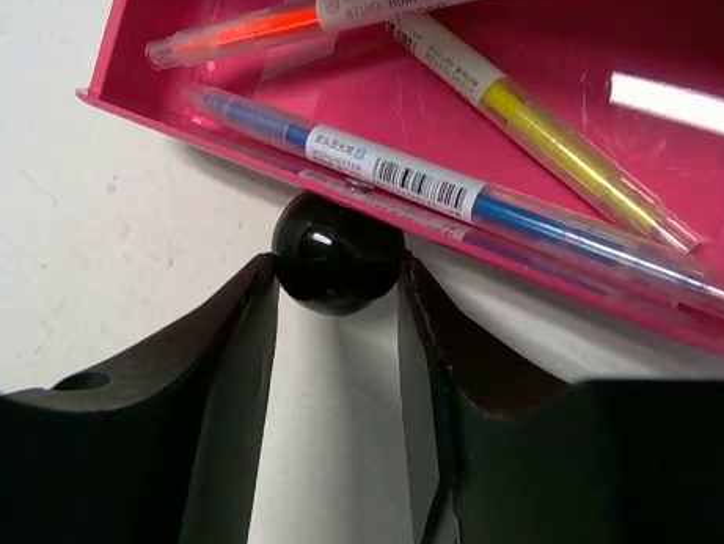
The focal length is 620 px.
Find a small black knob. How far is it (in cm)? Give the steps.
Location: (338, 253)
Endpoints: (314, 310), (353, 210)
Apparent size = √((353 − 314)² + (310 − 210)²) = 107 px
Physical size ≈ 2.4 cm
Distance from the camera = focal length × physical size ÷ apparent size = 620 × 2.4 ÷ 107 = 13.9 cm
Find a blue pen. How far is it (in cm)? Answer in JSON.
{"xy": [617, 257], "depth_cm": 12.1}
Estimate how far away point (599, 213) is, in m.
0.135
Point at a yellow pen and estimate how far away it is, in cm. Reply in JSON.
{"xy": [550, 140], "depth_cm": 13.6}
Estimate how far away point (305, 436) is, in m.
0.169
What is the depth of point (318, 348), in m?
0.171
